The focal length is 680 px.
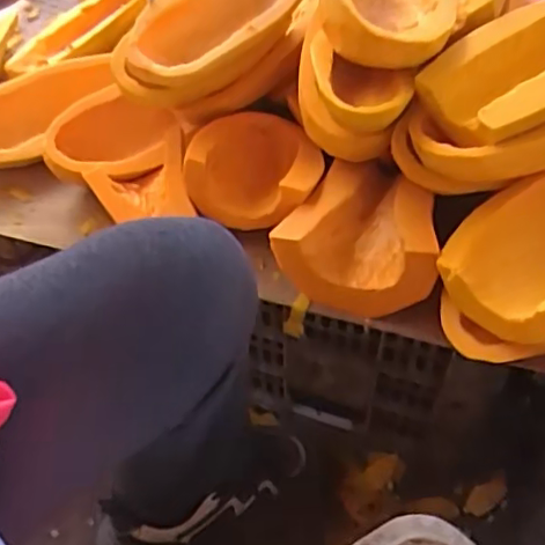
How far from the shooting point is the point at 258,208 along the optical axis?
665mm

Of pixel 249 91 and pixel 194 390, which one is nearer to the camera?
pixel 194 390

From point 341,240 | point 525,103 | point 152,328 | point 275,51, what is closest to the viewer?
point 152,328

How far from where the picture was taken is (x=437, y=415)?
746 millimetres

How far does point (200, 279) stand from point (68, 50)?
0.493 metres

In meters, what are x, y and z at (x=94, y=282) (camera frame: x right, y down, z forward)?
(-0.115, 0.006, 0.434)

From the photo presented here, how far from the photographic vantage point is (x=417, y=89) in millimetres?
579

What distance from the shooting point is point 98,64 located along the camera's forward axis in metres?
0.778

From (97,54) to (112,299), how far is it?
0.463 meters

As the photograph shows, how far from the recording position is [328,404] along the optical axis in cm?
83.9

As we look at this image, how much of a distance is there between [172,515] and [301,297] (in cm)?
26.3

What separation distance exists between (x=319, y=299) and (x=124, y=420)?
24.3 centimetres

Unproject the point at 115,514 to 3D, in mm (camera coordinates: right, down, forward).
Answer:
(-163, 245, 717)

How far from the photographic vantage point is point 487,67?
1.912ft

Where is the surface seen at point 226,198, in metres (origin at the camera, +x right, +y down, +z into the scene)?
(-0.046, -0.074, 0.667)

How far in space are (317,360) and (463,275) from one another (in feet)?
0.839

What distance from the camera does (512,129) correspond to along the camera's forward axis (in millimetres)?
537

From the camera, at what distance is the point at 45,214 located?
73.6 cm

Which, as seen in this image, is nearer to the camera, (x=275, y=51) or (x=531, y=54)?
(x=531, y=54)

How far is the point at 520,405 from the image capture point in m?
0.881

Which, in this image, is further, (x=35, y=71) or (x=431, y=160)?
(x=35, y=71)

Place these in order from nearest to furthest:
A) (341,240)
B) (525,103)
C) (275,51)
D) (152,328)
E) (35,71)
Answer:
(152,328) → (525,103) → (341,240) → (275,51) → (35,71)

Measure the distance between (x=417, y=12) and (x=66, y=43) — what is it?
0.429 metres
